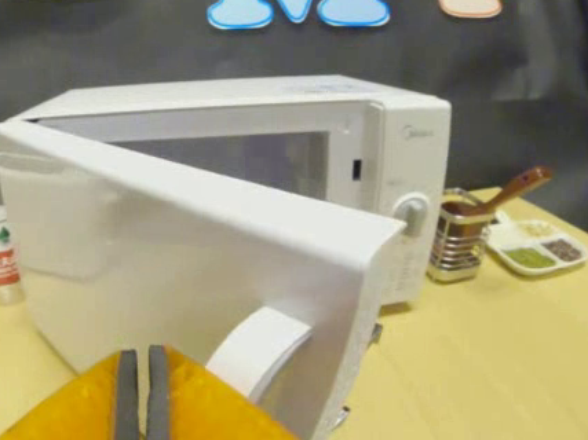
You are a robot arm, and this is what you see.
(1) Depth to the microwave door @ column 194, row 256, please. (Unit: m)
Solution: Roughly 0.175 metres.
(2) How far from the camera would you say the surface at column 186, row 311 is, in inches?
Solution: The depth is 7.5 inches.
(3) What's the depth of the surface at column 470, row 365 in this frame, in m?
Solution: Looks like 0.435 metres.
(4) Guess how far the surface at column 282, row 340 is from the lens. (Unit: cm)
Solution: The camera is 14.5 centimetres from the surface at column 282, row 340.
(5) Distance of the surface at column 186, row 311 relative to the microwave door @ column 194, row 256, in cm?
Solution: Somewhere around 3.4 centimetres.
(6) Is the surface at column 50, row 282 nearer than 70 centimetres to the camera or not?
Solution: Yep
